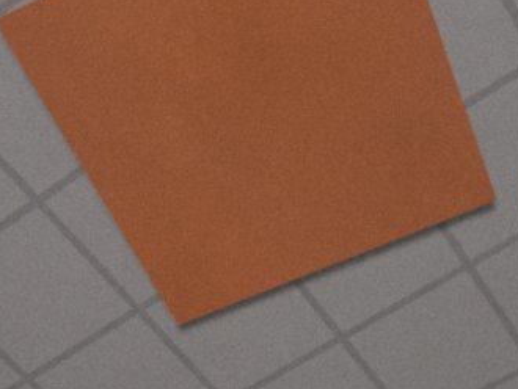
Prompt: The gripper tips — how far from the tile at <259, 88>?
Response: Approx. 0.080 m.

